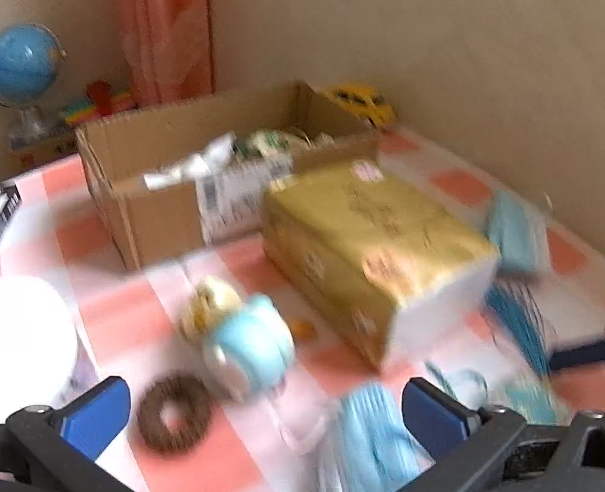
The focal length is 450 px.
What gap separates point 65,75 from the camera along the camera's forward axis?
1.063 m

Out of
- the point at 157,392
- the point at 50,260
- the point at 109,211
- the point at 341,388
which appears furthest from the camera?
the point at 50,260

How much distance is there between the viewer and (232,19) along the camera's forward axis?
0.793 meters

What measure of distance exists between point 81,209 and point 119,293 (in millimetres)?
128

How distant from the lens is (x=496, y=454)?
0.242 feet

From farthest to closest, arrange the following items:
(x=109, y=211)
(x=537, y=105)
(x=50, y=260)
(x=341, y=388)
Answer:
(x=537, y=105), (x=50, y=260), (x=109, y=211), (x=341, y=388)

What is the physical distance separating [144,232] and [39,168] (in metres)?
0.848

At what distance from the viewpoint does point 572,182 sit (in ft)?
1.246

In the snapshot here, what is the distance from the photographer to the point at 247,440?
0.220 metres

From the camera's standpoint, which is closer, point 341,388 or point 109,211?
point 341,388

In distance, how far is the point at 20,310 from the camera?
19.2 cm

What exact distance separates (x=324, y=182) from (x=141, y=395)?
182 millimetres

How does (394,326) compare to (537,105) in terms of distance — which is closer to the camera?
(394,326)

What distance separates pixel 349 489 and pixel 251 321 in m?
0.097

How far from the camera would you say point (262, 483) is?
20.1cm

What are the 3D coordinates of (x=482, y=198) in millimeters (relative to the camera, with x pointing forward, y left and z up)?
(416, -176, 48)

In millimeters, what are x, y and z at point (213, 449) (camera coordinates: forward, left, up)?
(215, 46, -106)

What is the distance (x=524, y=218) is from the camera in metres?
0.336

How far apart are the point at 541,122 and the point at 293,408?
0.356 m

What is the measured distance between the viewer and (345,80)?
609mm

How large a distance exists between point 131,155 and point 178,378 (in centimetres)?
23.8

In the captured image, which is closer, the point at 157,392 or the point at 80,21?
the point at 157,392

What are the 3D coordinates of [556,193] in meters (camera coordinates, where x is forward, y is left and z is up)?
(0.399, -0.255, 0.056)
